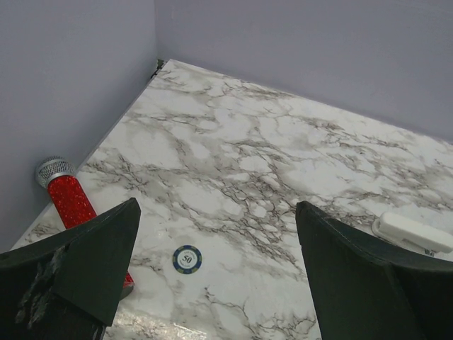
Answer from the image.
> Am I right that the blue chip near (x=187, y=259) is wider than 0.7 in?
yes
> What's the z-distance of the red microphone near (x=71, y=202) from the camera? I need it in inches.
That's 14.4 in.
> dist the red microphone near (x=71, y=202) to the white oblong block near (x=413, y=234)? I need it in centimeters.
About 49.1 cm apart.
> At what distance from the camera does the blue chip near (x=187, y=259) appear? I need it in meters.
Its depth is about 0.377 m.
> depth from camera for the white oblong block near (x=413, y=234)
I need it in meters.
Depth: 0.411 m.
